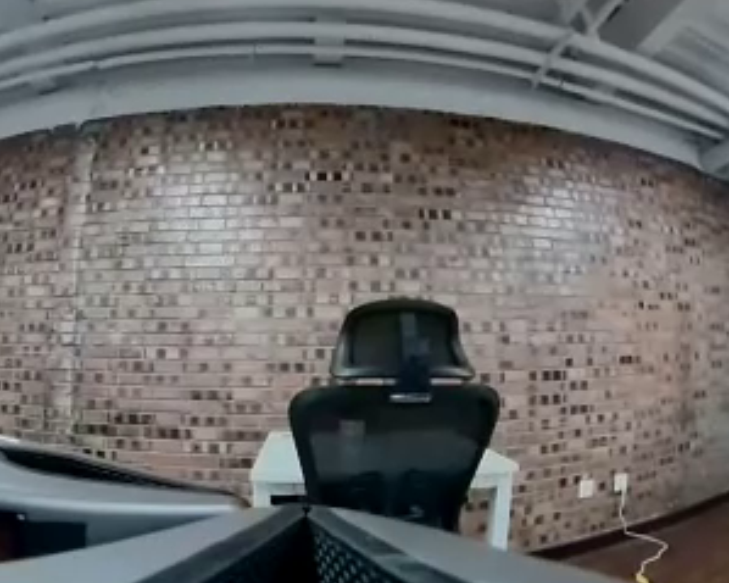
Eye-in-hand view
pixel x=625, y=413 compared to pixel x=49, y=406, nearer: pixel x=49, y=406
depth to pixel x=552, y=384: 5.7 ft
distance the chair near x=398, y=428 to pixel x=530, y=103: 6.8 ft
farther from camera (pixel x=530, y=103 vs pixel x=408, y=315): pixel x=530, y=103
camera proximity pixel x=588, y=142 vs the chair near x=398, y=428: the chair near x=398, y=428
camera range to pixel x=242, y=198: 5.4 ft
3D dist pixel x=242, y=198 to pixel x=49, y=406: 4.5 ft
